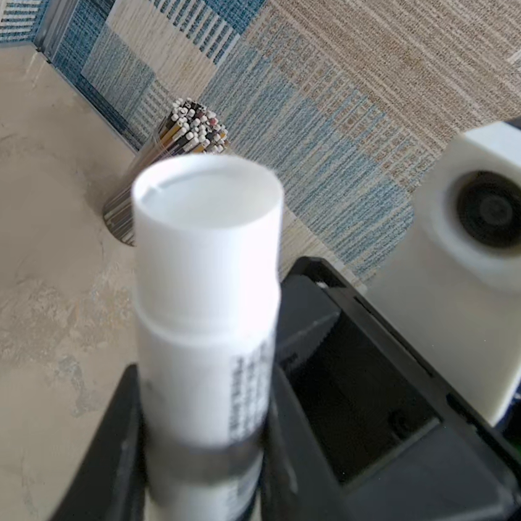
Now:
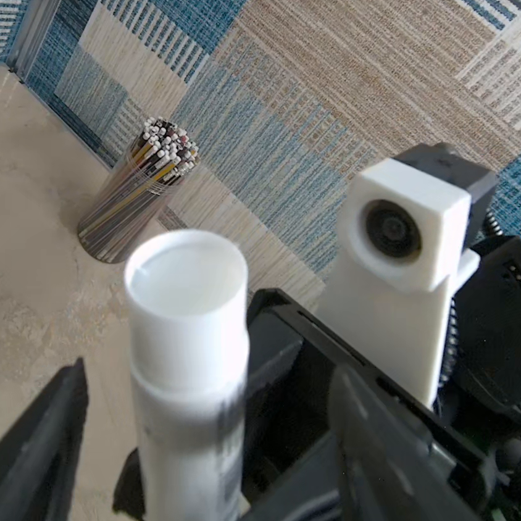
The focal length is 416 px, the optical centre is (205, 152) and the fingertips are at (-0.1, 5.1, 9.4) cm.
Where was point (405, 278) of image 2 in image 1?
[504, 274]
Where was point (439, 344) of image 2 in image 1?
out of view
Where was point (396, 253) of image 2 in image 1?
[494, 241]
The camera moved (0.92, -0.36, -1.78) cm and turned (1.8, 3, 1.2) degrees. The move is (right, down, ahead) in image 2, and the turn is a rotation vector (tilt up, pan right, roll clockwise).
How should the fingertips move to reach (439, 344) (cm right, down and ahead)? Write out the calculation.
Match in image 1: out of view, so can't triangulate
Estimated depth ≈ 14.2 cm
Right of the camera ≈ 8.1 cm
Down from the camera ≈ 6.2 cm
From the fingertips = (right, down, depth) − fingertips = (8.1, 6.2, 14.2) − (-0.1, 5.1, 9.4) = (8.2, 1.1, 4.8) cm
Between the fingers? no
